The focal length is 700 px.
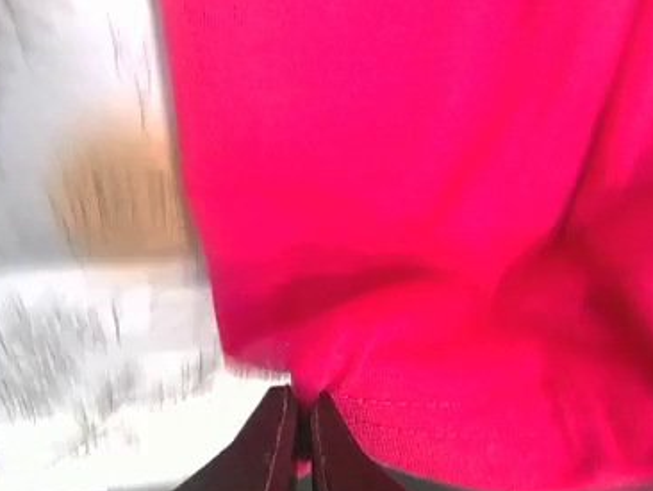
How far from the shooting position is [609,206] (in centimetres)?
18.5

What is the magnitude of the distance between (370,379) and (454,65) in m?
0.07

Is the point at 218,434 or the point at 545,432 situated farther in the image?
the point at 218,434

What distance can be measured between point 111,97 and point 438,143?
0.07 meters

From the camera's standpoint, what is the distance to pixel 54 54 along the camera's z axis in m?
0.13

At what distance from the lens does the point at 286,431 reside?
11.2 centimetres

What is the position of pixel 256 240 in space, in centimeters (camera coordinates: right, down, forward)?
(-1.7, -0.1, 16.5)

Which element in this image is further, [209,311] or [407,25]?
[209,311]

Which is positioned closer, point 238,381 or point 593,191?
point 593,191

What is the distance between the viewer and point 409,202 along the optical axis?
6.73 inches

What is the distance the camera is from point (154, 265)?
0.17 meters

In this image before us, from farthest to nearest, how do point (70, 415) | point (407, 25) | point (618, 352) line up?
point (70, 415) → point (618, 352) → point (407, 25)

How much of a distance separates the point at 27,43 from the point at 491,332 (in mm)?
120

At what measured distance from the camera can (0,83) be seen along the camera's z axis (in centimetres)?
13.4

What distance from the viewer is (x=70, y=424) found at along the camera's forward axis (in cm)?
19.7

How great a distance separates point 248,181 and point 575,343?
0.297 ft

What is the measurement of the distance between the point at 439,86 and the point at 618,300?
0.231 ft

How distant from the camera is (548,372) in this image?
0.549ft

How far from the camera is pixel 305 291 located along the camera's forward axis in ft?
0.56

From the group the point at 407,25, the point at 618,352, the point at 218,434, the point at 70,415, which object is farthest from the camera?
the point at 218,434

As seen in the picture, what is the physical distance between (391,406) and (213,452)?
9.3 centimetres

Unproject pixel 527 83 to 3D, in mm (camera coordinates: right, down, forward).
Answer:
(45, -36, 163)

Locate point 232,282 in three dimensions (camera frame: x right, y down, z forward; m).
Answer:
(-0.023, 0.009, 0.170)
